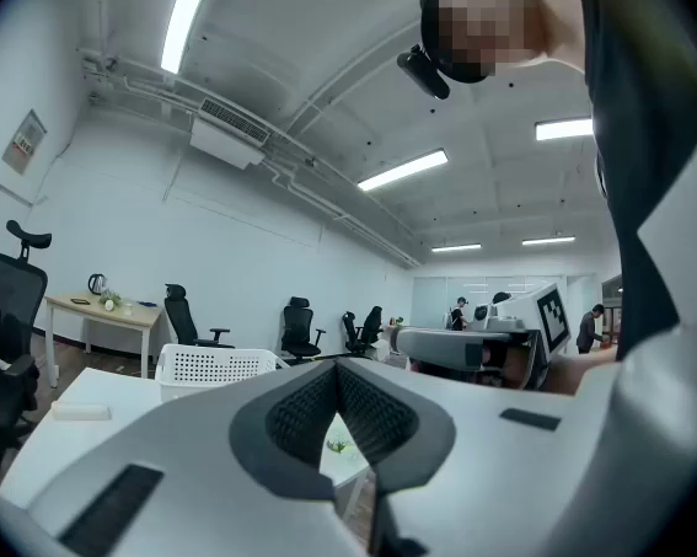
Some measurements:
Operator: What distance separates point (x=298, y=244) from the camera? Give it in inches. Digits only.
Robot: 124.6
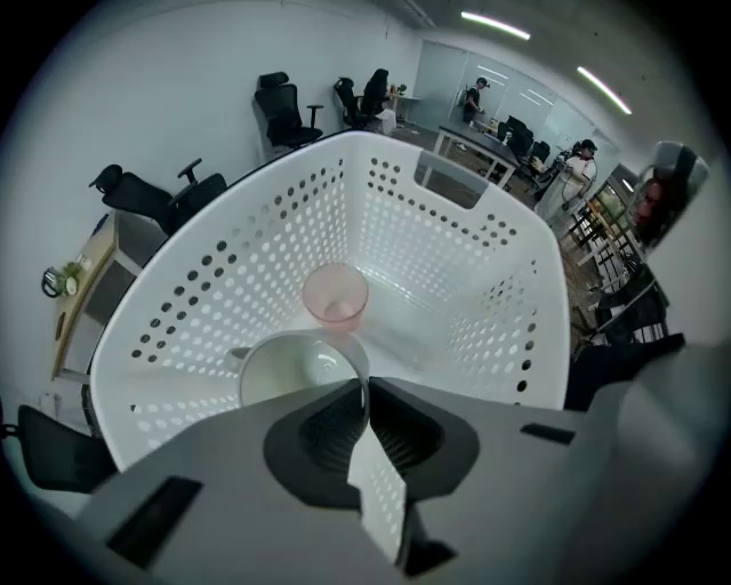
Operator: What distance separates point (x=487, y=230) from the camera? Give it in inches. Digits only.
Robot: 6.6
